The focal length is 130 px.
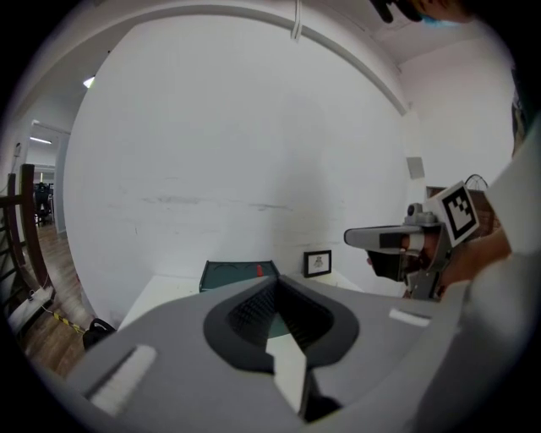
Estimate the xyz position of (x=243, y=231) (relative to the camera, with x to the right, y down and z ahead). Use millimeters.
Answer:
(-95, 51, 421)

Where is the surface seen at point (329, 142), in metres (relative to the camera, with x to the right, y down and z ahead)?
(0.244, -0.316, 0.474)

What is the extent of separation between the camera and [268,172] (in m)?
0.415

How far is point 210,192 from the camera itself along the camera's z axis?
1.200 feet

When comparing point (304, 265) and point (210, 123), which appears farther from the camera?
point (304, 265)

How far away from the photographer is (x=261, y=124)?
14.88 inches

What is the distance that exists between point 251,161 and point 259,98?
0.807ft

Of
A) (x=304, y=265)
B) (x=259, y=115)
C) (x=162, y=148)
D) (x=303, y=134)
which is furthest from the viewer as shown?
(x=304, y=265)

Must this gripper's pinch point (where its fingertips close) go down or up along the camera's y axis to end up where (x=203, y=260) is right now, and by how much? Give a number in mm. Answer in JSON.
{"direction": "down", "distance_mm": 95}

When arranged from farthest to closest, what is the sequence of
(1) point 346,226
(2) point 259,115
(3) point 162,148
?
(1) point 346,226, (2) point 259,115, (3) point 162,148

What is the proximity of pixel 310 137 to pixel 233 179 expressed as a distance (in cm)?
34.0

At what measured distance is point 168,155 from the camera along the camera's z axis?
0.996 feet

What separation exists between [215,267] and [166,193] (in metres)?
0.278

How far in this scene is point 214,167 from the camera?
1.173 feet

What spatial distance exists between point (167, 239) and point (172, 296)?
178mm

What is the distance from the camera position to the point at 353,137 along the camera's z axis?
1.697ft

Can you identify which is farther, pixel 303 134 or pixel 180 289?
pixel 303 134

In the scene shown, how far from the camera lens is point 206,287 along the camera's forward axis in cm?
28.4

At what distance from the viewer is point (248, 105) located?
1.150 feet

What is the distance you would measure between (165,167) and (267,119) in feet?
1.208

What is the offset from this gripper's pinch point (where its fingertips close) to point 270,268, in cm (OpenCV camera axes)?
(-1.5, 13.0, 31.7)

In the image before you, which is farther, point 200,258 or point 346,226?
point 346,226

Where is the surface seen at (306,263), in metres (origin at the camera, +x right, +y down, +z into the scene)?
(0.143, 0.197, 0.504)

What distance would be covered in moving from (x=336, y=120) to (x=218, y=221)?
660 millimetres

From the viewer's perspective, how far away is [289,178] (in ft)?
1.453

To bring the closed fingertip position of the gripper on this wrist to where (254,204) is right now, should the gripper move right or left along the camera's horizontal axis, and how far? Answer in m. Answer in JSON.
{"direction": "left", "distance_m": 0.065}

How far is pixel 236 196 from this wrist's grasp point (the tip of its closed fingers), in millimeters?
331
